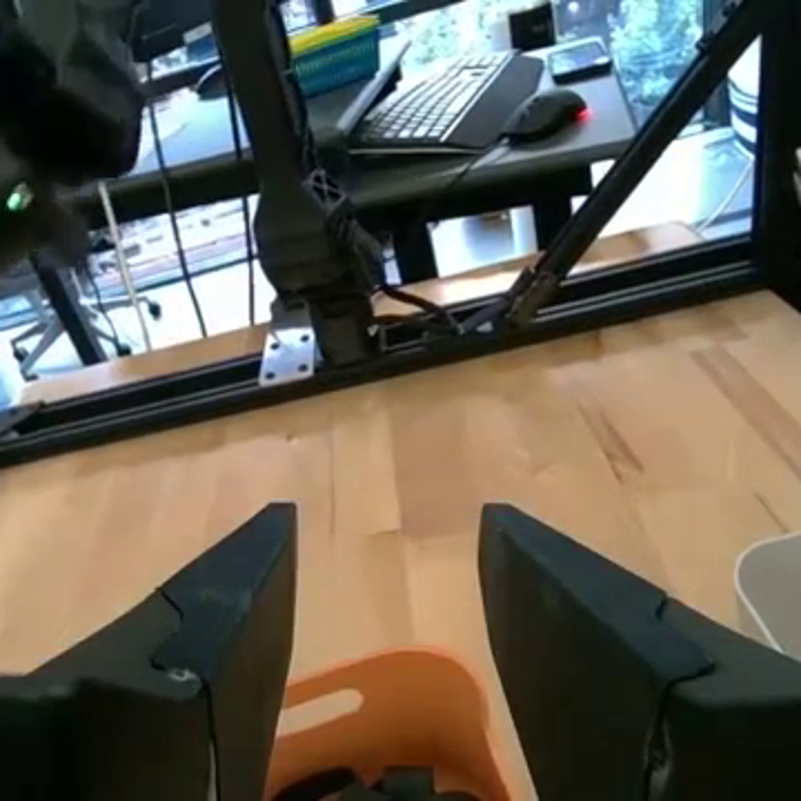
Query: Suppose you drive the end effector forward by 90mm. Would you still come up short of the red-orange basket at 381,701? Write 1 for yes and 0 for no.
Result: 1
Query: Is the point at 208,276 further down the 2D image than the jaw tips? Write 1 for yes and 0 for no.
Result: 0
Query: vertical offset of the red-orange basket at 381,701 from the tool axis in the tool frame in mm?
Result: 163 down
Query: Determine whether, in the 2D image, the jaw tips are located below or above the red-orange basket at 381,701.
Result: above
